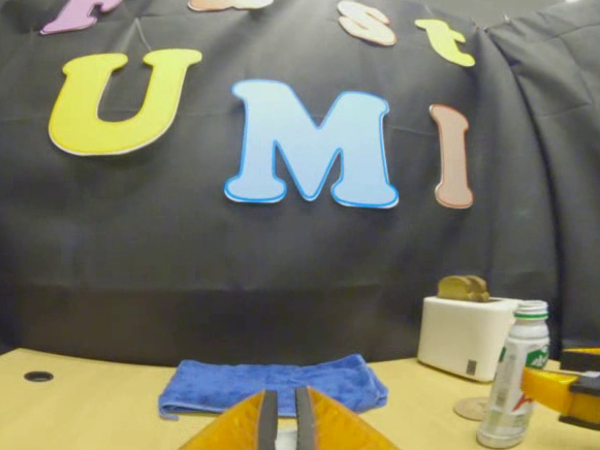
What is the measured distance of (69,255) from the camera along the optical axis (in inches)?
22.11

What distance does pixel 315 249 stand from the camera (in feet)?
2.23

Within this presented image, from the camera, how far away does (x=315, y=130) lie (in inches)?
28.78

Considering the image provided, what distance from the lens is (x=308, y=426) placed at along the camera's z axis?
0.318 feet

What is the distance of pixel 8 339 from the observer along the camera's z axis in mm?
502

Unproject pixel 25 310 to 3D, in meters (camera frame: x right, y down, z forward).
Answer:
(-0.607, 0.201, 0.520)

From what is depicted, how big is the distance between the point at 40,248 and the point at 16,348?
29.9cm

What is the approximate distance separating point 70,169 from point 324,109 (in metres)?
0.60

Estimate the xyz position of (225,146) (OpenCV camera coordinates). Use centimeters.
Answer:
(-15.7, -19.4, 67.7)

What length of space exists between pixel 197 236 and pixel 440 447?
0.59m

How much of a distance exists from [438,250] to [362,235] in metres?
0.21

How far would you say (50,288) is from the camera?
0.54 metres

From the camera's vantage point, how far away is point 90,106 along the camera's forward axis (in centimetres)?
61.4

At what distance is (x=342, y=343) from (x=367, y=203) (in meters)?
0.35

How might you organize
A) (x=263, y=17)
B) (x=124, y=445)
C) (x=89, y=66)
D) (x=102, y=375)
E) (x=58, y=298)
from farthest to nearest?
(x=263, y=17)
(x=89, y=66)
(x=58, y=298)
(x=102, y=375)
(x=124, y=445)

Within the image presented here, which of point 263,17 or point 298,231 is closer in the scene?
point 298,231

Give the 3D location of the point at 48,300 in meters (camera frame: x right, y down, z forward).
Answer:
(-0.537, 0.173, 0.536)

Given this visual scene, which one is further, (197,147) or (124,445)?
(197,147)

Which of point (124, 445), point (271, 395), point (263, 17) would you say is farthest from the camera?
point (263, 17)

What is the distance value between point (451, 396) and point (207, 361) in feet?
1.58

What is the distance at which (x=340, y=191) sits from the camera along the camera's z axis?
71.6 cm

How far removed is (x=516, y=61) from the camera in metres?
0.90
